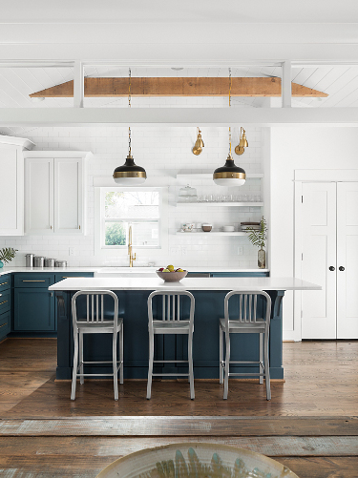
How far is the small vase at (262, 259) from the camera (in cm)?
637.5
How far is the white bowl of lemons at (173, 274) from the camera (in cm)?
443.8
